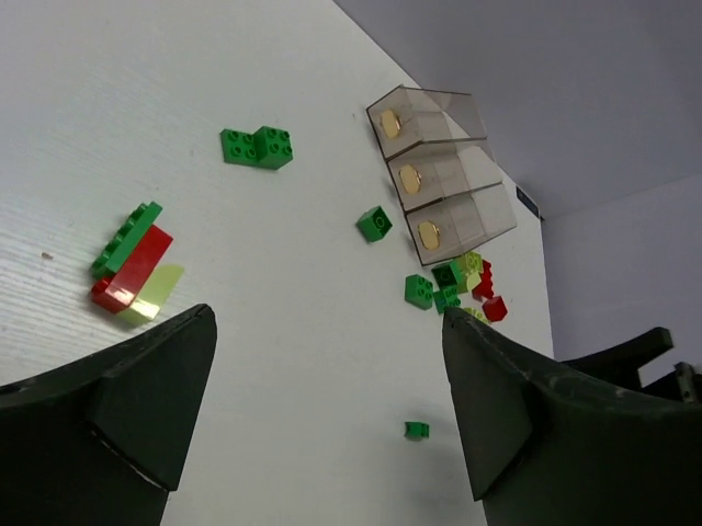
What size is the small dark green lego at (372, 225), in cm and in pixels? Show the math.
Actual size ≈ 3.7 cm
Edges: (362, 233), (386, 216)
Size in the image = √((386 − 362)² + (233 − 216)²) = 29 px
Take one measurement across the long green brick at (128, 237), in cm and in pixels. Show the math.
Actual size ≈ 6.9 cm
Edges: (96, 279), (155, 202)
Size in the image = √((155 − 96)² + (279 − 202)²) = 97 px
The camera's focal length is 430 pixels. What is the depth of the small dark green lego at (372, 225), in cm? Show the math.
Depth = focal length × actual size / size in the image = 430 × 3.7 / 29 = 54.9 cm
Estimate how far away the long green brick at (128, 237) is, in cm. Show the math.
Depth = focal length × actual size / size in the image = 430 × 6.9 / 97 = 30.6 cm
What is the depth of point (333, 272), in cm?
48.5
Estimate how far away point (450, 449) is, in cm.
55.3
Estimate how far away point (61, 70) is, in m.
0.33
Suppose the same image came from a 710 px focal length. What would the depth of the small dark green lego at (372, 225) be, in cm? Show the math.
Depth = focal length × actual size / size in the image = 710 × 3.7 / 29 = 90.6 cm
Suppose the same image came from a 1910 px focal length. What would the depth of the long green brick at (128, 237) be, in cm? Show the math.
Depth = focal length × actual size / size in the image = 1910 × 6.9 / 97 = 135.9 cm
